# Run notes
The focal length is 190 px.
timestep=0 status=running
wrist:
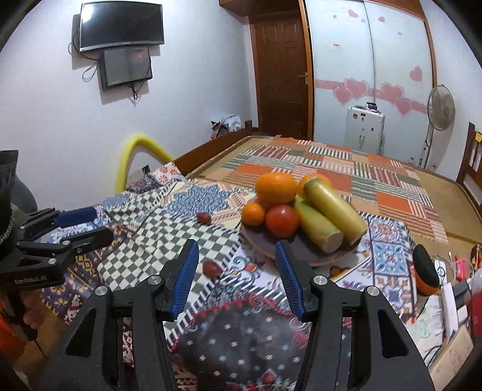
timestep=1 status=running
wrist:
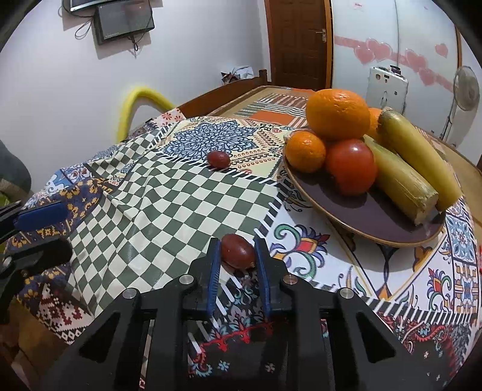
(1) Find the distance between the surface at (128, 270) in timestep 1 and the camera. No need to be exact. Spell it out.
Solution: Twelve centimetres.
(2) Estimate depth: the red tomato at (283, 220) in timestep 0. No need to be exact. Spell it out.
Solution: Twenty-four centimetres.
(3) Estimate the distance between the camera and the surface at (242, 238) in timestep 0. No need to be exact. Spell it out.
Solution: Twenty-eight centimetres.
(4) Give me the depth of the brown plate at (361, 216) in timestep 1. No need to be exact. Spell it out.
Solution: Twelve centimetres.
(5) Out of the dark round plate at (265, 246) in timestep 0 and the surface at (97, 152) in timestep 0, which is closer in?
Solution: The dark round plate at (265, 246) in timestep 0.
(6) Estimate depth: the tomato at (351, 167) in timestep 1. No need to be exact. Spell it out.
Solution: Twelve centimetres.
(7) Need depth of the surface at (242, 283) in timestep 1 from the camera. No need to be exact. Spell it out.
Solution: Eleven centimetres.
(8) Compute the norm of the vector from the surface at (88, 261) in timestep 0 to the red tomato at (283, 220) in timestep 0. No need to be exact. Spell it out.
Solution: Thirty-five centimetres.
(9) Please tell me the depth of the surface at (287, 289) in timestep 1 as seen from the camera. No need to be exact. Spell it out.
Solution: Seven centimetres.
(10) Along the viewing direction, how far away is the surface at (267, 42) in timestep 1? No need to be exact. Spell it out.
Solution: One hundred eighty-nine centimetres.
